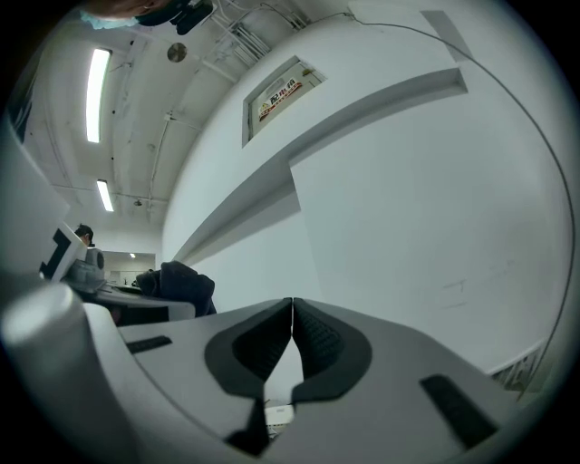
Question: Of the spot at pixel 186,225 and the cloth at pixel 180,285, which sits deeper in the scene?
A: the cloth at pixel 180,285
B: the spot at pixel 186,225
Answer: B: the spot at pixel 186,225

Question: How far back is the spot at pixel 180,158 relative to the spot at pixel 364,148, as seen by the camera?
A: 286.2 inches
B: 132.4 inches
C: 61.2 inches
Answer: C: 61.2 inches

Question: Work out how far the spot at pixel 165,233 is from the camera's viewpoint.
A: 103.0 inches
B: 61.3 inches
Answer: A: 103.0 inches

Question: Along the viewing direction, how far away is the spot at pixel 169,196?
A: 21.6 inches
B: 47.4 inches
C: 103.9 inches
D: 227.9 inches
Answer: C: 103.9 inches

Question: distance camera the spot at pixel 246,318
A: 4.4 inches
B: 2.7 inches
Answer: B: 2.7 inches

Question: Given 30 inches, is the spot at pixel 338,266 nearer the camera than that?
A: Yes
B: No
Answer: A: Yes

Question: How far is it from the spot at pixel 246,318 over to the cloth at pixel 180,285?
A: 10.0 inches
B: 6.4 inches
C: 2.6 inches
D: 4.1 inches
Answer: D: 4.1 inches

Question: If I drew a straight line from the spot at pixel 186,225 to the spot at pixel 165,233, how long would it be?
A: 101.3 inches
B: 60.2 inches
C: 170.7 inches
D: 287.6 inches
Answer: A: 101.3 inches

